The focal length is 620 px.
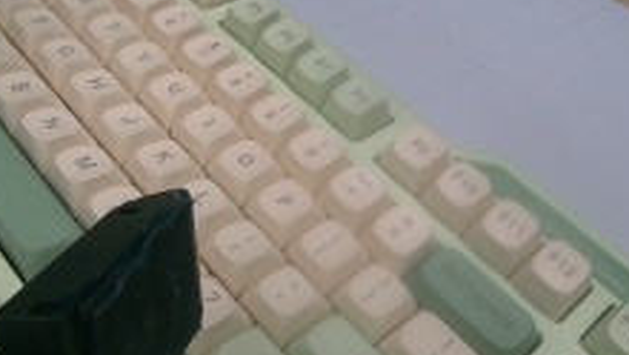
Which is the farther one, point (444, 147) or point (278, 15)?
point (278, 15)

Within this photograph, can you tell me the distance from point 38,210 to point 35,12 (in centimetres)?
8.7

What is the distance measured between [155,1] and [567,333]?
0.586 ft

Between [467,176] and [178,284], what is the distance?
0.12 meters

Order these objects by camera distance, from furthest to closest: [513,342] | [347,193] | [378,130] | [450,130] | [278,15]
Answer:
[450,130] → [278,15] → [378,130] → [347,193] → [513,342]

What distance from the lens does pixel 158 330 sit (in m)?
0.08

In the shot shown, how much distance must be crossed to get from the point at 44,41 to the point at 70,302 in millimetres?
172

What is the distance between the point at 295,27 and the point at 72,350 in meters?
0.18

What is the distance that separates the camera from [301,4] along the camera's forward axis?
1.040 feet

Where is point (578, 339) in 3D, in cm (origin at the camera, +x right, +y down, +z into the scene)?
(7.3, 4.5, 16.4)

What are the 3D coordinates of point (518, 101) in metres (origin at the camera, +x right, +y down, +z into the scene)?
(0.098, -0.036, 0.290)

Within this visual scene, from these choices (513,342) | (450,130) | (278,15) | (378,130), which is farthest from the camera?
(450,130)

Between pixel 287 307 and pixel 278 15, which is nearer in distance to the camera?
pixel 287 307

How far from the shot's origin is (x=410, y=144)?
0.20 meters

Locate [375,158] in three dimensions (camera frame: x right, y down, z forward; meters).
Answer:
(0.020, -0.006, 0.202)

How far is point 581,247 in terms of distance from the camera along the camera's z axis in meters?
0.18

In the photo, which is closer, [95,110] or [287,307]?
[287,307]

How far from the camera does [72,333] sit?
0.217ft

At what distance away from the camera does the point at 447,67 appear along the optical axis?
30.0cm

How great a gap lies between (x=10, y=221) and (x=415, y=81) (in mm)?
182

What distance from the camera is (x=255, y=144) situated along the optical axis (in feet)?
0.64

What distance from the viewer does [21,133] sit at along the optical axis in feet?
0.62

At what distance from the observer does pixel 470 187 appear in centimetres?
18.5
